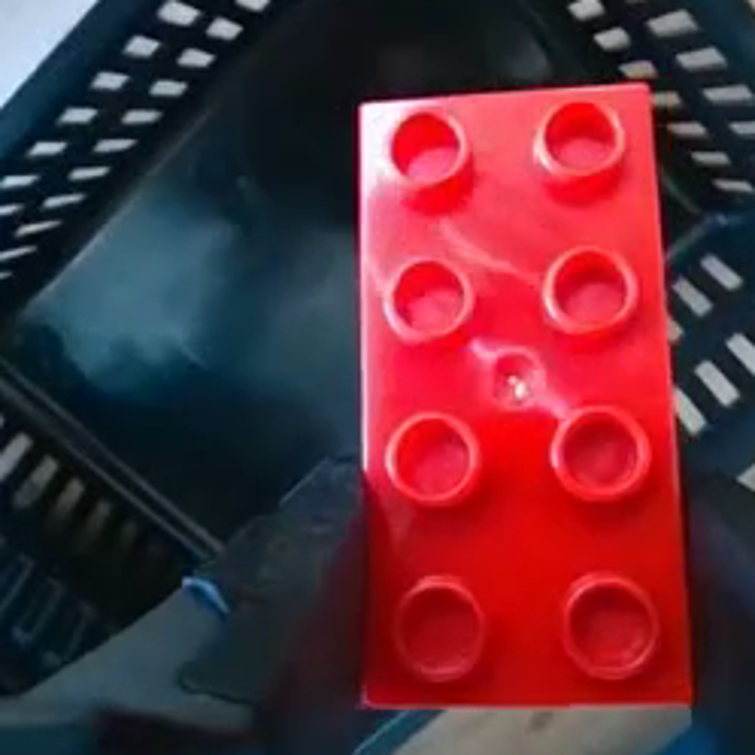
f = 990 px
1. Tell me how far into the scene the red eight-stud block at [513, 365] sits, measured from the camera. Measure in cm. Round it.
I'd estimate 10 cm.
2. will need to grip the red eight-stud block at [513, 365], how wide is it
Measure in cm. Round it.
Roughly 3 cm.
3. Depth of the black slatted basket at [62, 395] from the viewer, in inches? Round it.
8 in or so.
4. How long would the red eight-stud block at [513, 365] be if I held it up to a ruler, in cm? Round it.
around 6 cm
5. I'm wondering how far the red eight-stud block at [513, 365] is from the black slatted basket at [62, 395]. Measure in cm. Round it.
~13 cm
